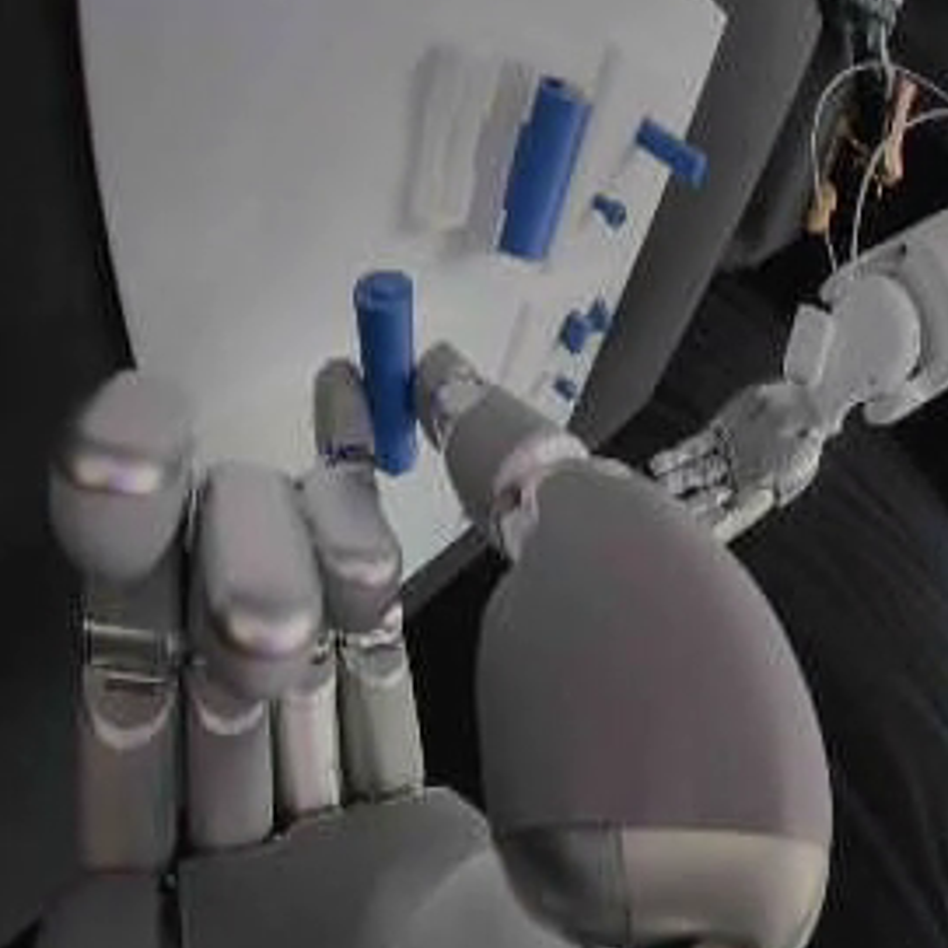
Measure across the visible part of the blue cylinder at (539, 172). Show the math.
Actual size ≈ 5.9 cm
Opposite edges: (516, 252), (566, 85)
Size in the image = sqrt((566 - 516)^2 + (252 - 85)^2) = 174 px
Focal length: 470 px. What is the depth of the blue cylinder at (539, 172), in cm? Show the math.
Distance = focal length * actual size / size in the image = 470 * 5.9 / 174 = 15.9 cm
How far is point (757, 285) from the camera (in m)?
1.93
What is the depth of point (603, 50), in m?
0.17
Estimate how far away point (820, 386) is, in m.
0.29
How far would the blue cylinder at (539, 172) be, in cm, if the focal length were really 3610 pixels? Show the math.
Distance = focal length * actual size / size in the image = 3610 * 5.9 / 174 = 122.4 cm
